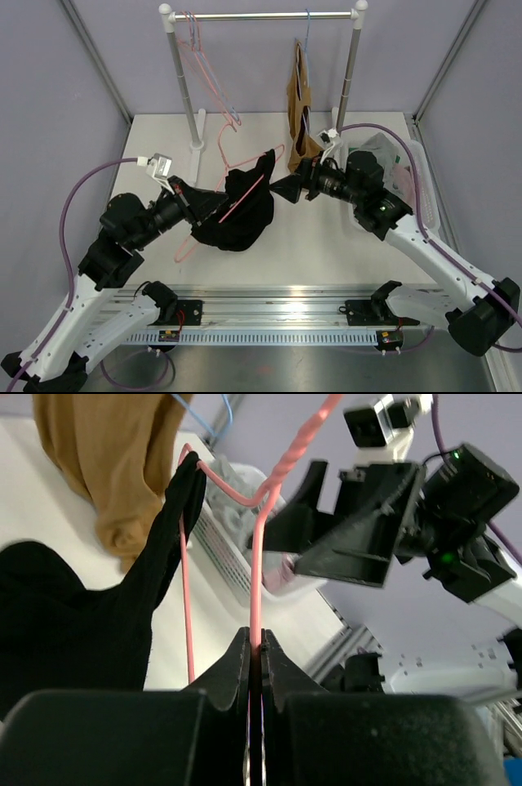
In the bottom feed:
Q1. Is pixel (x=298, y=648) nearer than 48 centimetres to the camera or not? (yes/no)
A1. No.

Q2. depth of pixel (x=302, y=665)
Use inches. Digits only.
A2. 27.1

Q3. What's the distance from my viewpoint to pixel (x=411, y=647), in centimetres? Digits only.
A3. 84.9

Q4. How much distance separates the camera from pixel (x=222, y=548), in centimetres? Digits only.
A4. 61.9

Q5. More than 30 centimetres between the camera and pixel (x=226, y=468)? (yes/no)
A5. Yes.

